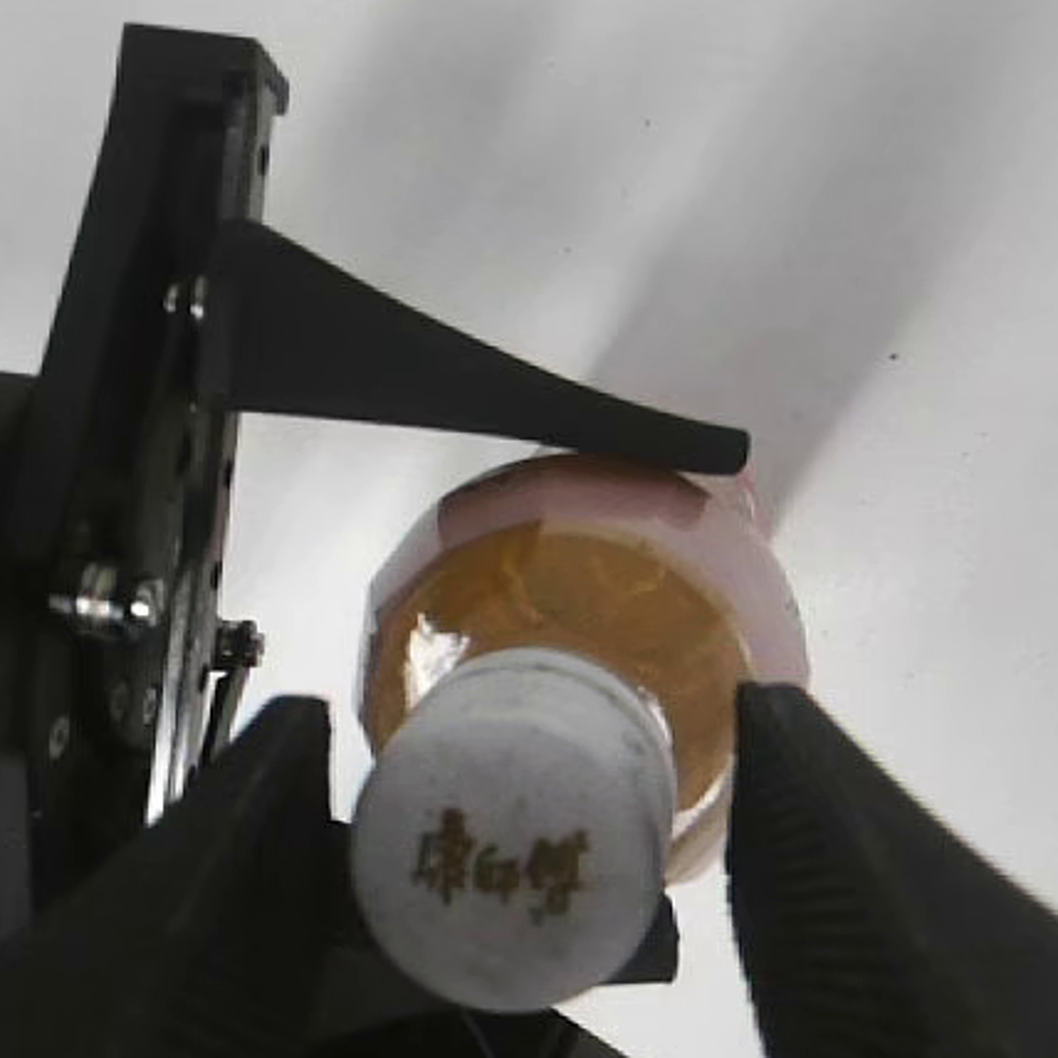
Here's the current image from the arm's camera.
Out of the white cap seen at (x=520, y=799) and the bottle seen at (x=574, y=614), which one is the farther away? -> The bottle
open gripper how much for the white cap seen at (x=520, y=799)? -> 2.8 centimeters
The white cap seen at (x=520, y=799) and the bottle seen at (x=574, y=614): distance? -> 4.1 centimeters
